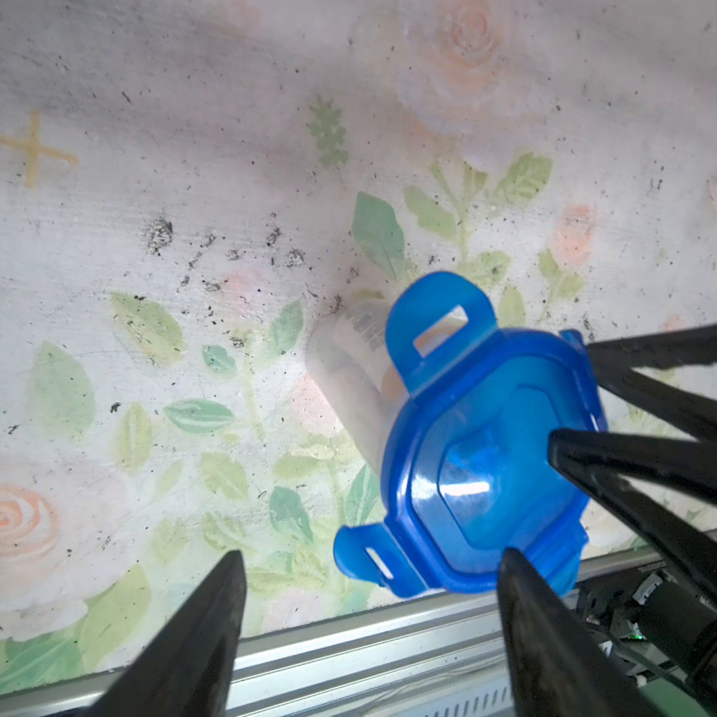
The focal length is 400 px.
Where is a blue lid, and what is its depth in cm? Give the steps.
Position in the image: (474, 494)
Edges: (449, 589), (511, 329)
Span in the image = √((511 - 449)² + (589 - 329)²) = 267 px
True span ≈ 8.4 cm
Distance from the camera = focal length × true span / span in the image = 400 × 8.4 / 267 = 12.6 cm
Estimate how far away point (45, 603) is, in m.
0.22
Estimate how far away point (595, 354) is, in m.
0.16
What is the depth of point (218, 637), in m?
0.08
